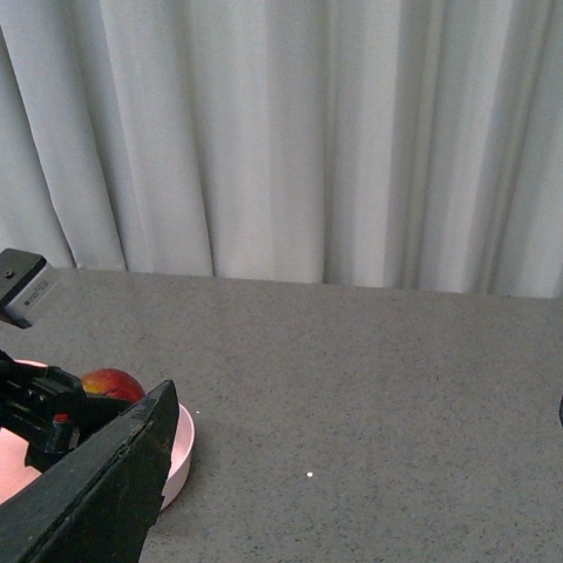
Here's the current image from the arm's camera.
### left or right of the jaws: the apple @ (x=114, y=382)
Left

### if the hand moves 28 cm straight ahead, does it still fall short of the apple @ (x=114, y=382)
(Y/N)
N

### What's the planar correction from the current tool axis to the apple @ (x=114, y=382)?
Left by 18.1 cm / down by 19.2 cm

